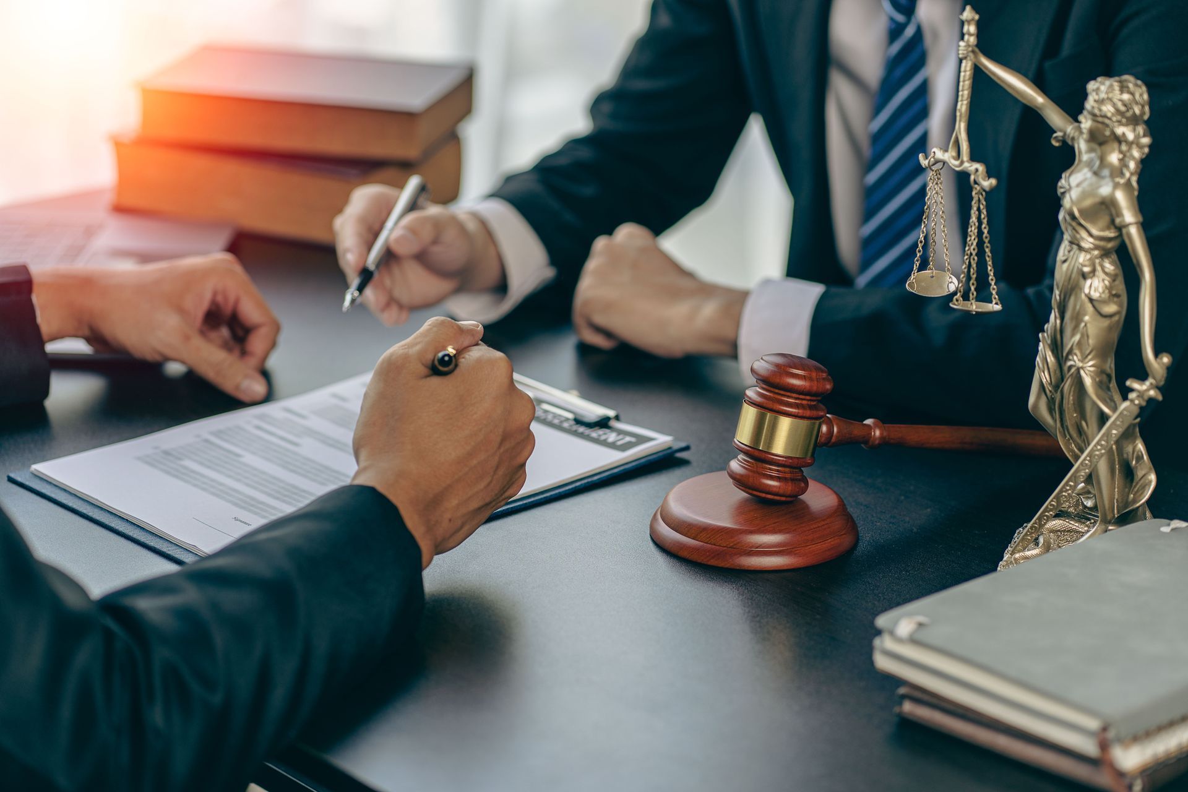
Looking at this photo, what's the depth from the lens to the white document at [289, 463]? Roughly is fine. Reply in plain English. The estimated depth of the white document at [289, 463] from the camera is 915 millimeters.
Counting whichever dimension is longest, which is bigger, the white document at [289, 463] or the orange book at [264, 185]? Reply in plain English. Judging true size, the larger of the white document at [289, 463] and the orange book at [264, 185] is the white document.
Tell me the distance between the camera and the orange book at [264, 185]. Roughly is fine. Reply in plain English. The camera sees the orange book at [264, 185] at a depth of 1388 millimeters.
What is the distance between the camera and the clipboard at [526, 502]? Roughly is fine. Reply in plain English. The estimated depth of the clipboard at [526, 502] from the camera is 875 millimeters.
